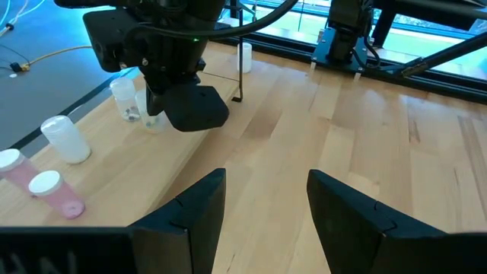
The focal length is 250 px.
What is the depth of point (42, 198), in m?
0.242
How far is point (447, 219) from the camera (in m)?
0.341
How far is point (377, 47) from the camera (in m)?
0.679
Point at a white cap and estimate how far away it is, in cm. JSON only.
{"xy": [46, 183], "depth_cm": 24.2}
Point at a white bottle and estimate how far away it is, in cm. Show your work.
Position in the image: (59, 130)
Edges: (50, 118), (82, 161)
Size in pixels = sqrt((82 - 50)^2 + (161 - 118)^2) = 54 px
Physical size ≈ 6.6 cm
Depth = focal length * physical size / size in pixels = 250 * 6.6 / 54 = 30.6 cm
